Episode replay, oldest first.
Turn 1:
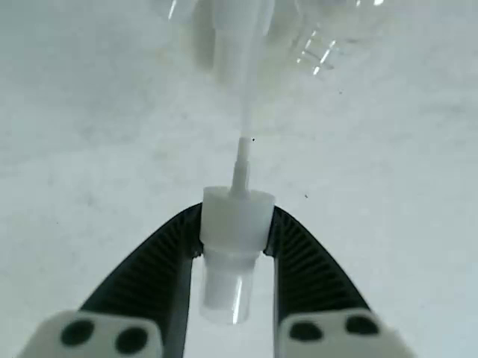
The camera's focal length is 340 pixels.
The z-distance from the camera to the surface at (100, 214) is 180 millimetres.
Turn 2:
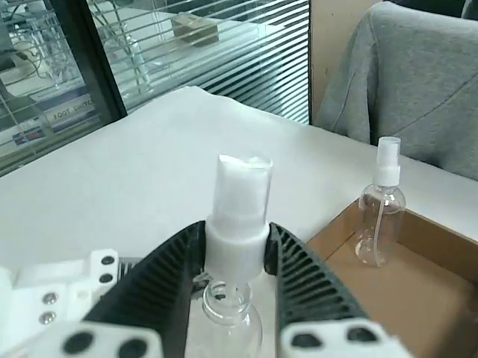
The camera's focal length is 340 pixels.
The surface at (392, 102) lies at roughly 553 millimetres from the camera.
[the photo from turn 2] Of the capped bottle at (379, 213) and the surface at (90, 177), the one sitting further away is the surface at (90, 177).
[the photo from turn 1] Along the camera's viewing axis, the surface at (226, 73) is 155 millimetres out.
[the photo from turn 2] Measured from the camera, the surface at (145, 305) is 88 millimetres away.
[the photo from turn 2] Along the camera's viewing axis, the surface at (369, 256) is 398 millimetres out.
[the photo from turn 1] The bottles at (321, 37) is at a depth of 154 millimetres.
